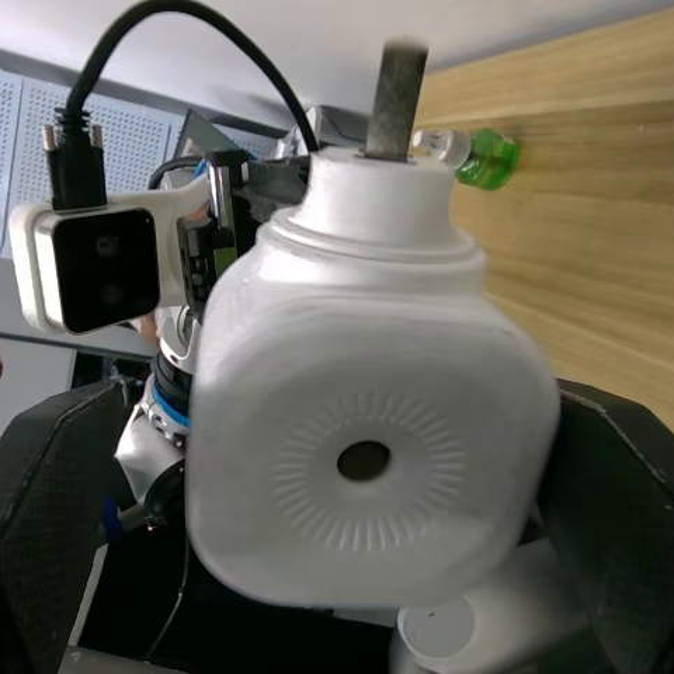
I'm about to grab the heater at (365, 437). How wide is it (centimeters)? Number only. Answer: 5.6
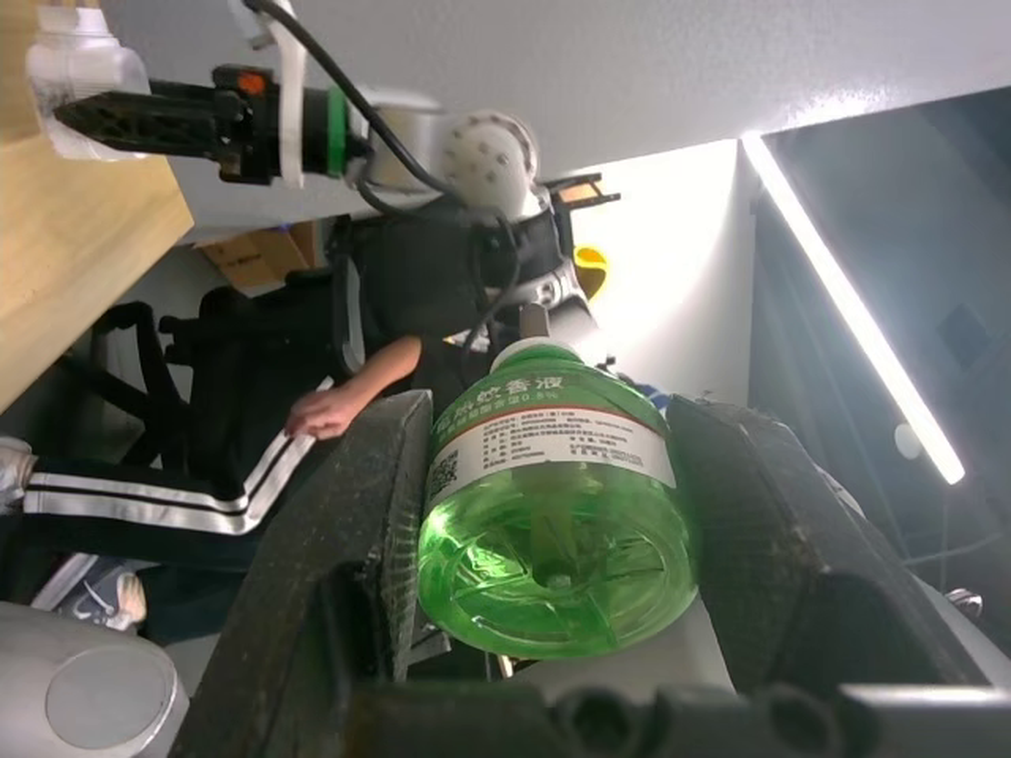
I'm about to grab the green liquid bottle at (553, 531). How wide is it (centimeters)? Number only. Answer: 3.5
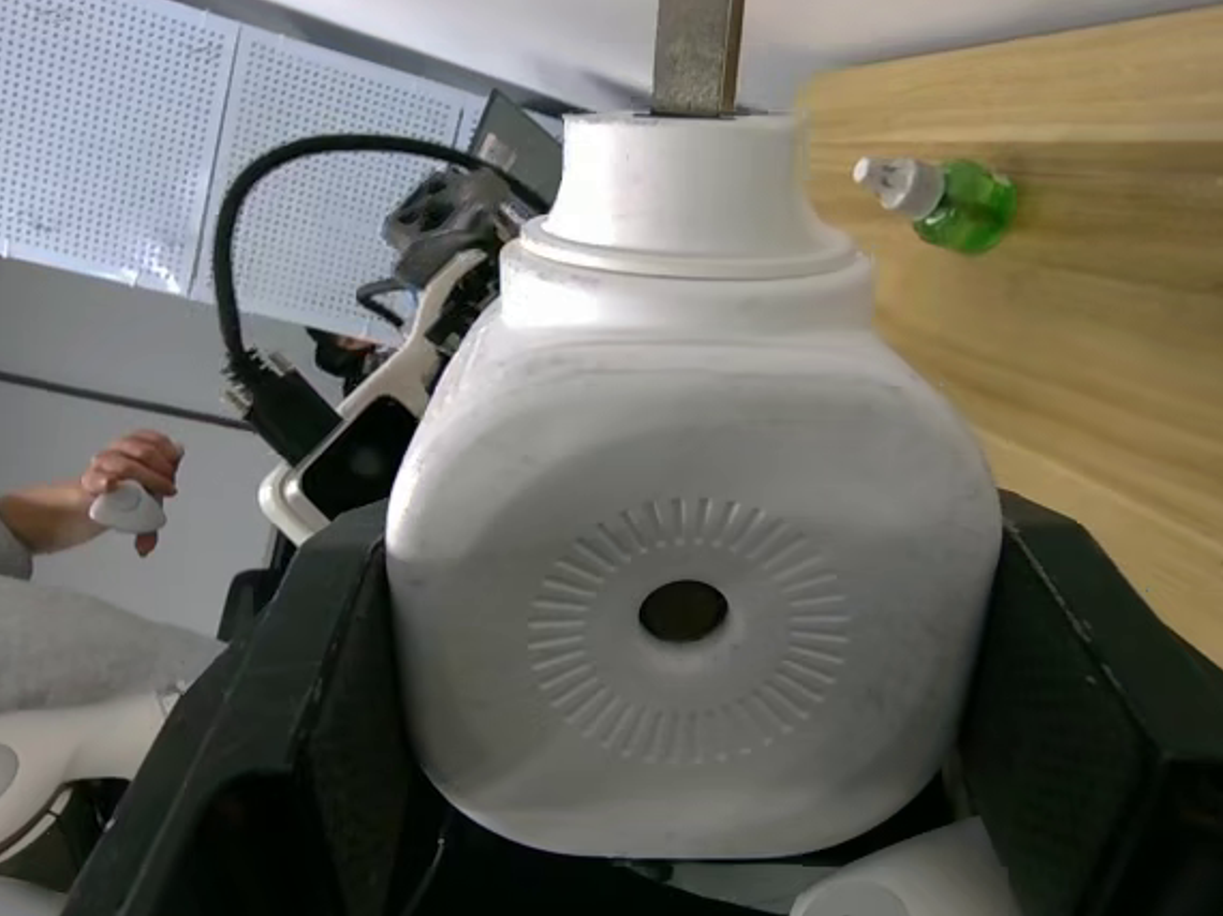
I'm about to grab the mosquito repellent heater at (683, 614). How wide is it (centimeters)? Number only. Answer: 5.3
